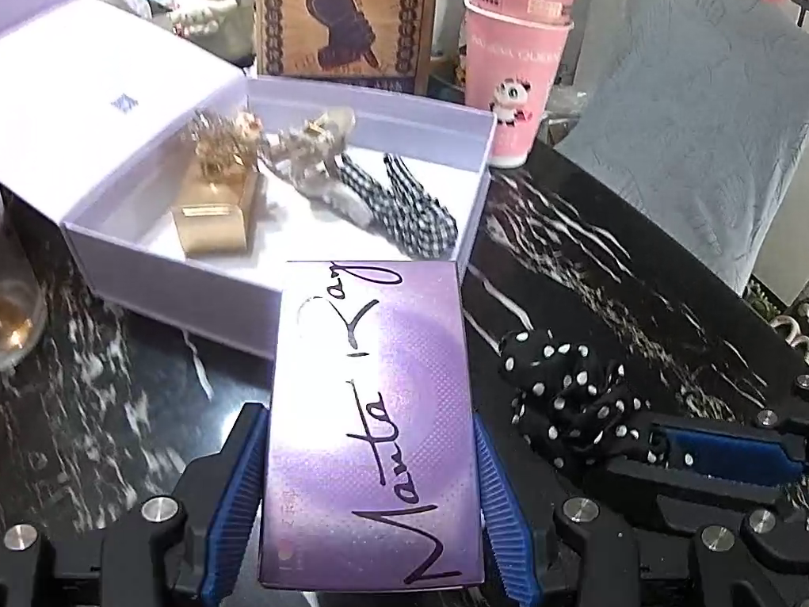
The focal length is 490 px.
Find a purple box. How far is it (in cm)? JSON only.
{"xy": [373, 502], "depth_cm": 10.0}
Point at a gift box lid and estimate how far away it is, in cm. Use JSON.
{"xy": [113, 81], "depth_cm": 31.8}
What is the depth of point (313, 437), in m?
0.109
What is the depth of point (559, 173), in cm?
39.5
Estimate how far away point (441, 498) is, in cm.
10.1
